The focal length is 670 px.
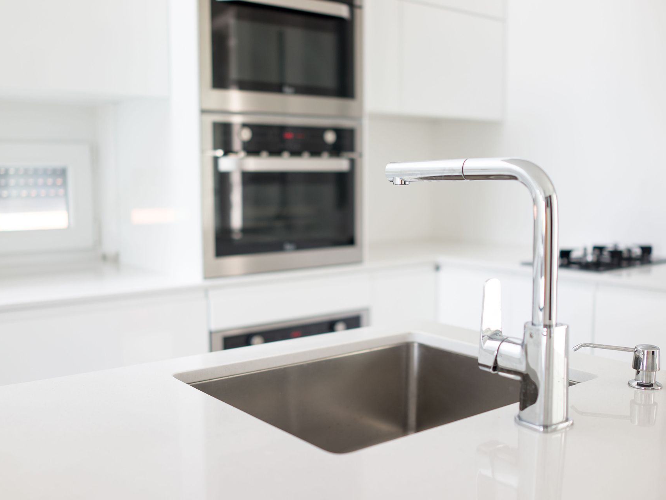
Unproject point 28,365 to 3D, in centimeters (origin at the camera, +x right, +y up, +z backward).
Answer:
(-86, -32, -187)

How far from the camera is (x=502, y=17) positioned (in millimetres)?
3108

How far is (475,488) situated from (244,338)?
162cm

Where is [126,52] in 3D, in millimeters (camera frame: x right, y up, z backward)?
(-673, 642, -2170)

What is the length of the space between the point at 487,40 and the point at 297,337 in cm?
165

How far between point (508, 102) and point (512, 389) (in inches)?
90.3

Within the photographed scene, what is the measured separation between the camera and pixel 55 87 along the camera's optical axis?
2.05m

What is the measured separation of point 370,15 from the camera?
8.49 ft

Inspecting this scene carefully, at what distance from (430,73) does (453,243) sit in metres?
0.90

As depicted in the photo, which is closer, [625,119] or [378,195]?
[625,119]

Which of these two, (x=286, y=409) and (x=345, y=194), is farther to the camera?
(x=345, y=194)

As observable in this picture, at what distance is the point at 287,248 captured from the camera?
2.41 m

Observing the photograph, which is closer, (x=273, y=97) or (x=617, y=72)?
(x=273, y=97)

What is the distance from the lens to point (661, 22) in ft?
8.55

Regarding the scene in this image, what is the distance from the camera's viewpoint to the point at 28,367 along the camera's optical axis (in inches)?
73.4

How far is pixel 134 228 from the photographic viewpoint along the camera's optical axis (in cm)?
255

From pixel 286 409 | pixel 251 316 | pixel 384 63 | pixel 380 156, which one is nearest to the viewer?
pixel 286 409

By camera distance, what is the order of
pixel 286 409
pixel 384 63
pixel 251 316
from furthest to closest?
pixel 384 63 > pixel 251 316 > pixel 286 409

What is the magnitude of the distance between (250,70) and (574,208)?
1579 mm

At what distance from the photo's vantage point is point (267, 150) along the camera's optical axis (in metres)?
2.33

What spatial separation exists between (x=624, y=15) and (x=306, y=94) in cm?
135

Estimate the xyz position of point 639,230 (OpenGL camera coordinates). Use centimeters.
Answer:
(124, 8, -275)

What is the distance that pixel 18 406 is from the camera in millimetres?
926
